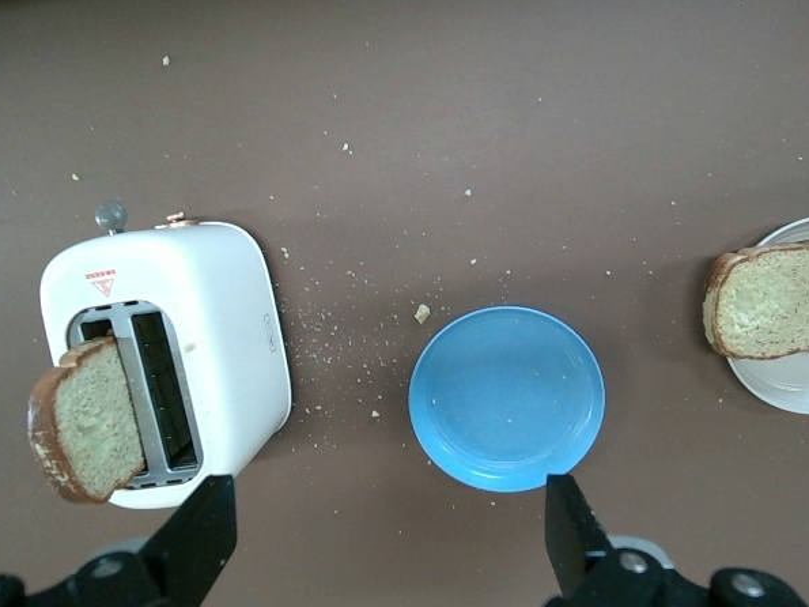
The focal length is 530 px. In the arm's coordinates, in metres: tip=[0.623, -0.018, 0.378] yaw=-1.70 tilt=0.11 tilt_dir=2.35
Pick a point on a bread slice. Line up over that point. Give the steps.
Bread slice: at (84, 437)
Where the gripper would land: (441, 281)
Offset right in the image ≈ -0.239 m
Offset up in the image ≈ -0.071 m
Image right, in the arm's axes = (cos(yaw), sin(yaw)) = (cos(-1.70), sin(-1.70)) = (-0.129, -0.992)
Image up, in the arm's axes = (-sin(yaw), cos(yaw)) = (0.992, -0.129)
Move = offset right * image right + offset up * image up = -0.239 * (-0.129, -0.992) + (-0.071) * (0.992, -0.129) = (-0.040, 0.246) m
Goal = tip + move = (0.623, -0.018) + (-0.040, 0.246) = (0.583, 0.228) m
Length of the move = sqrt((-0.040)^2 + 0.246^2) = 0.249 m
Lined up before the move (within 0.02 m)? 0.249 >= 0.02, so no
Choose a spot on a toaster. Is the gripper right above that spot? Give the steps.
Toaster: at (181, 290)
Where the gripper would land: (441, 281)
Offset right in the image ≈ -0.188 m
Offset up in the image ≈ 0.022 m
Image right, in the arm's axes = (cos(yaw), sin(yaw)) = (cos(-1.70), sin(-1.70)) = (-0.129, -0.992)
Image up, in the arm's axes = (-sin(yaw), cos(yaw)) = (0.992, -0.129)
Move = offset right * image right + offset up * image up = -0.188 * (-0.129, -0.992) + 0.022 * (0.992, -0.129) = (0.046, 0.184) m
Goal = tip + move = (0.623, -0.018) + (0.046, 0.184) = (0.669, 0.166) m
Length of the move = sqrt(0.046^2 + 0.184^2) = 0.190 m
Lined up (within 0.02 m)? 0.190 >= 0.02, so no
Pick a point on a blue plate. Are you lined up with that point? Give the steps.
Blue plate: at (507, 392)
Where the gripper would land: (441, 281)
Offset right in the image ≈ 0.068 m
Offset up in the image ≈ -0.116 m
Image right, in the arm's axes = (cos(yaw), sin(yaw)) = (cos(-1.70), sin(-1.70)) = (-0.129, -0.992)
Image up, in the arm's axes = (-sin(yaw), cos(yaw)) = (0.992, -0.129)
Move = offset right * image right + offset up * image up = 0.068 * (-0.129, -0.992) + (-0.116) * (0.992, -0.129) = (-0.124, -0.052) m
Goal = tip + move = (0.623, -0.018) + (-0.124, -0.052) = (0.499, -0.070) m
Length of the move = sqrt((-0.124)^2 + (-0.052)^2) = 0.134 m
Lined up (within 0.02 m)? 0.134 >= 0.02, so no
